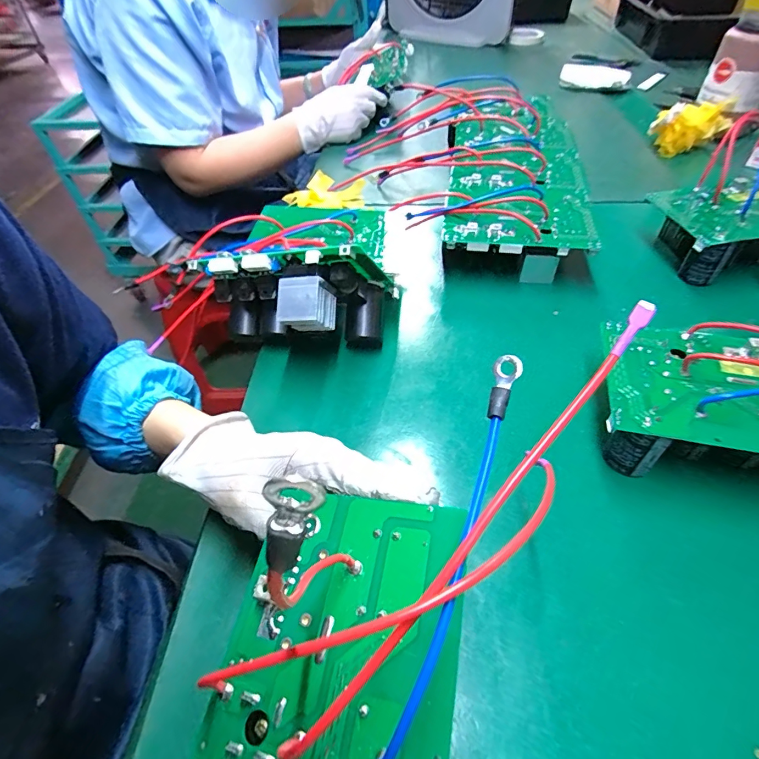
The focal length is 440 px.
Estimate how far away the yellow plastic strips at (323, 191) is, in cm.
59.3
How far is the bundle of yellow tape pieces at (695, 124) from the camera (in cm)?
66.9
